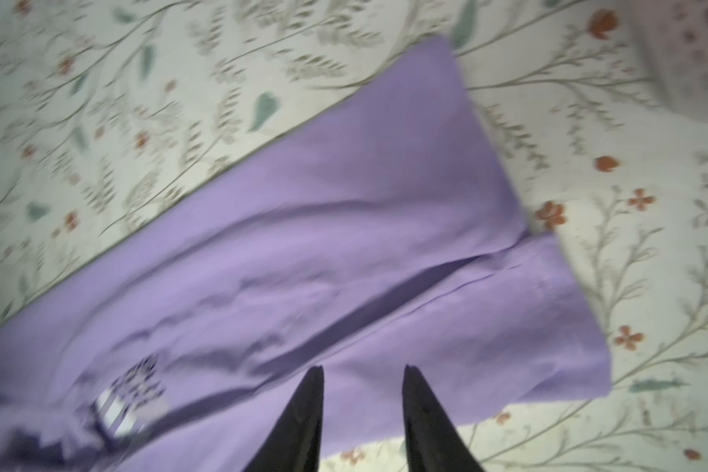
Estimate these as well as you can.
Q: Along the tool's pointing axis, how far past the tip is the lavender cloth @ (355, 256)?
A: Around 0.099 m to go.
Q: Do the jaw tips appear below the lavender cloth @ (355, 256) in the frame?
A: Yes.
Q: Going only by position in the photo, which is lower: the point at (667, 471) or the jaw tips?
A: The point at (667, 471) is lower in the photo.
